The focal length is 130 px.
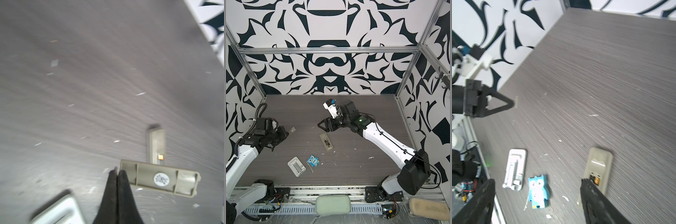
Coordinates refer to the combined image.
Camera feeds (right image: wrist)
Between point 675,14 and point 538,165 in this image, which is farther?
point 675,14

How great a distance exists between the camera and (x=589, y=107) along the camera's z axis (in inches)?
15.39

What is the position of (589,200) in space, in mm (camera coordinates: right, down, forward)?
(15, 52, 82)

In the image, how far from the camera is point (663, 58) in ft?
1.27

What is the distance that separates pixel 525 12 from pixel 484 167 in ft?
2.15

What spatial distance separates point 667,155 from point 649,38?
1.032 ft

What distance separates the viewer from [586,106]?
1.299 feet

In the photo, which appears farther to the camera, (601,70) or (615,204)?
(601,70)

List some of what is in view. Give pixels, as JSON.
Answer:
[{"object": "batteries", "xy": [596, 180]}]

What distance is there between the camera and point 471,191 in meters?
0.38

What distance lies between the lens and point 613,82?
401 mm

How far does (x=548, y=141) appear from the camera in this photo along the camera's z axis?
15.19 inches

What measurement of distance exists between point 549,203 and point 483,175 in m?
0.26

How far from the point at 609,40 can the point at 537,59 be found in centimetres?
29.0

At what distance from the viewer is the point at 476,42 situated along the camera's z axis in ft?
1.58

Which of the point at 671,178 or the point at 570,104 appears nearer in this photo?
the point at 671,178

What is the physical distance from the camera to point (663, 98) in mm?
348

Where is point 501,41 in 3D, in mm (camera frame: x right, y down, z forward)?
(-294, -315, 548)
